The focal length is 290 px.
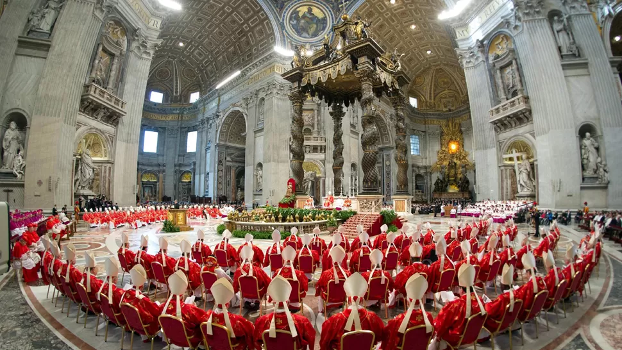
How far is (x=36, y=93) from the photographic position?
13969mm

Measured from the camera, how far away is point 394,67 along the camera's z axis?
44.2 ft

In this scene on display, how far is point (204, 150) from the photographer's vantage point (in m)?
34.2

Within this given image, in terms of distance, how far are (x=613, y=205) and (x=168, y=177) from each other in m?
40.1

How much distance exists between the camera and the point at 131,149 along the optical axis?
19656 mm

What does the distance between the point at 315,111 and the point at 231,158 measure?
40.7 ft

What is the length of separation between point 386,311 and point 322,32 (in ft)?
87.8

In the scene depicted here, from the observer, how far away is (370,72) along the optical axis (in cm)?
1159

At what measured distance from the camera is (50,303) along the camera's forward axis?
4.36 metres

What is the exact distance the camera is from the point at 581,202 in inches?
585

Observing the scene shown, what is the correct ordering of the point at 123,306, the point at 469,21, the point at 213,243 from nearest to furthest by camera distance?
the point at 123,306 < the point at 213,243 < the point at 469,21

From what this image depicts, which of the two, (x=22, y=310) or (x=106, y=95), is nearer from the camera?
(x=22, y=310)

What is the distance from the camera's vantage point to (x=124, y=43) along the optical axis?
18.9 metres

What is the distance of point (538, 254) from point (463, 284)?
442 cm

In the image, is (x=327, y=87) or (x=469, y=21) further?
(x=469, y=21)

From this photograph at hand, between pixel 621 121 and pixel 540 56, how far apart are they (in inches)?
204

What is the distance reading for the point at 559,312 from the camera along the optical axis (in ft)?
13.4

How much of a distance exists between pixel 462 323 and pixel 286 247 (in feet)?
7.14

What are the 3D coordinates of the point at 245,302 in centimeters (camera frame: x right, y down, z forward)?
(-101, 197, 444)

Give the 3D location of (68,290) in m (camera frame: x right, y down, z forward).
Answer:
(-3.19, 1.52, 3.80)

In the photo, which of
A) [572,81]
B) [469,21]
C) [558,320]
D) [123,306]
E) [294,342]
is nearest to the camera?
[294,342]

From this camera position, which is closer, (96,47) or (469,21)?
(96,47)

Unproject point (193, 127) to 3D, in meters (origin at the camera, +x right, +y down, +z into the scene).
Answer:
(-15.25, -6.11, 37.38)
